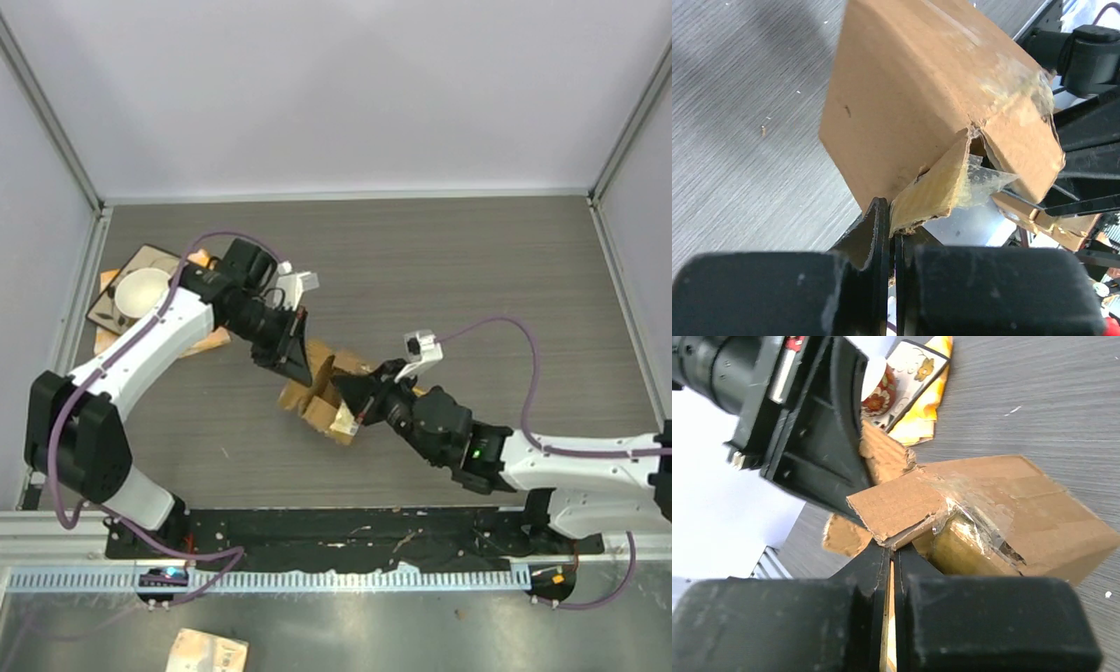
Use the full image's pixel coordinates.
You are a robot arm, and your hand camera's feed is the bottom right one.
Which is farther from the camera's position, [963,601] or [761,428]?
[761,428]

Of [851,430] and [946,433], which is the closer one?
[851,430]

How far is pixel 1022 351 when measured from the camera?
390 millimetres

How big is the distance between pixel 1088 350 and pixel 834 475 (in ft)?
1.12

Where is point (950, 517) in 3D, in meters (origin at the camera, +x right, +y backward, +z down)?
(0.021, -0.107, 0.005)

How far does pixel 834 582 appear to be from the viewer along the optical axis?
0.03 metres

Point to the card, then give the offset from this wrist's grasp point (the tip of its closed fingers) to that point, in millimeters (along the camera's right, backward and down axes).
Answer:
(913,374), offset (35, -377, -267)

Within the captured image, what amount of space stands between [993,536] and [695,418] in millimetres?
649

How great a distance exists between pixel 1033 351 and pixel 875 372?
0.26 meters

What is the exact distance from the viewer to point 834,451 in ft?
0.58

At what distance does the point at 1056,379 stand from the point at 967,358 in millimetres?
184

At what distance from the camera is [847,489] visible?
0.18m

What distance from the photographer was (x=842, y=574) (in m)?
0.08

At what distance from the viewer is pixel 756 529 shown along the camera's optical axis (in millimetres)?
665

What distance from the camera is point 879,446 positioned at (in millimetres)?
175

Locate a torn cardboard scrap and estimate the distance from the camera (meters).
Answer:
(842,535), 0.204 meters

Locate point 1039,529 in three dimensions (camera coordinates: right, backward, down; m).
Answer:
(0.057, -0.110, 0.010)

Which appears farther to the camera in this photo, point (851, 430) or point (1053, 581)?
point (851, 430)

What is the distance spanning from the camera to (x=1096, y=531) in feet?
0.41
